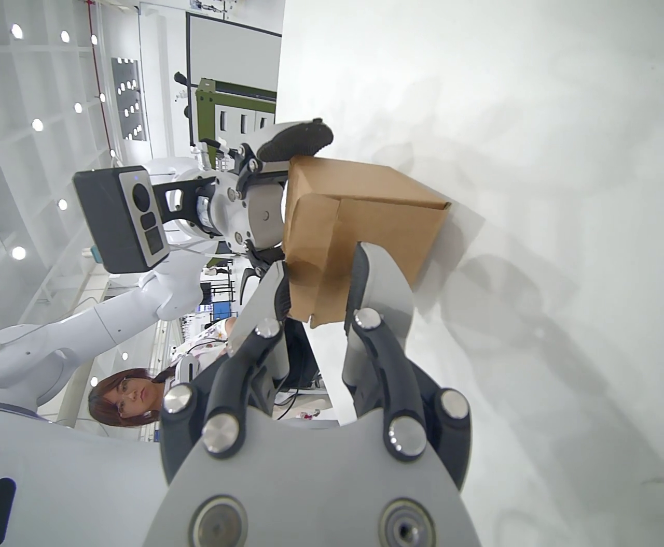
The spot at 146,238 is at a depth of 15.7 centimeters.
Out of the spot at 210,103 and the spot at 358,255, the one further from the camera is the spot at 210,103.
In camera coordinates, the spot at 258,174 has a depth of 17.9 centimeters.
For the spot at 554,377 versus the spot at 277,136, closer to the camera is the spot at 554,377.
